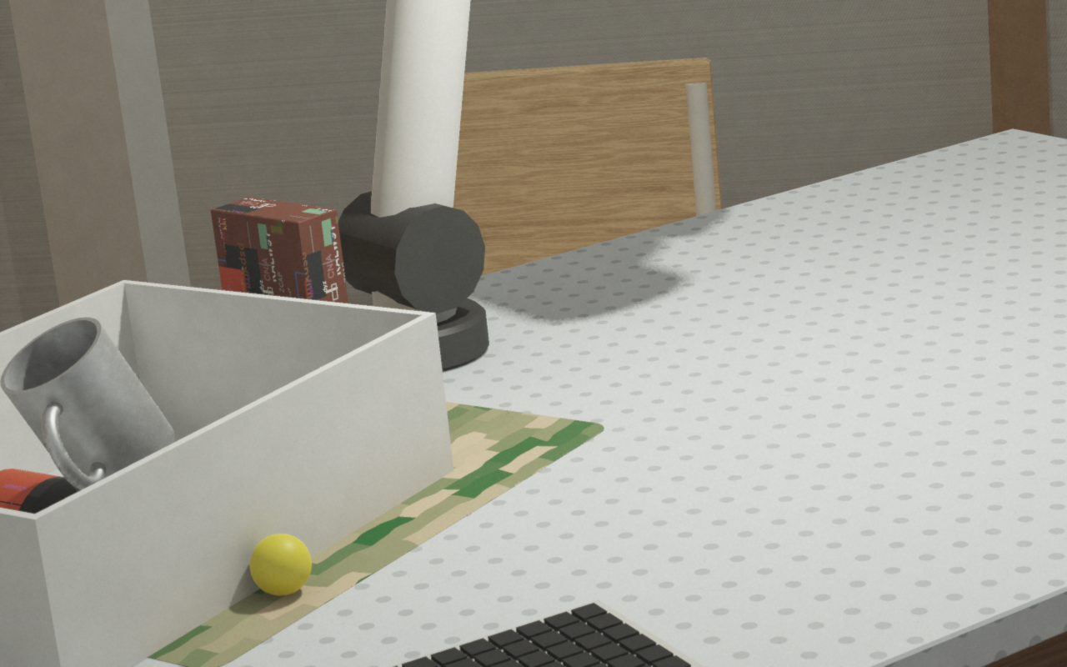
Which object has the greater depth, the spot at pixel (343, 195) or the mug near (84, 402)? the spot at pixel (343, 195)
Which object has the greater depth, the spot at pixel (338, 95) or the ball near (280, 564)? the spot at pixel (338, 95)
Which object has the greater depth, the spot at pixel (364, 218) or the spot at pixel (25, 514)? the spot at pixel (364, 218)
Say the depth of the spot at pixel (106, 524). 1.5 meters
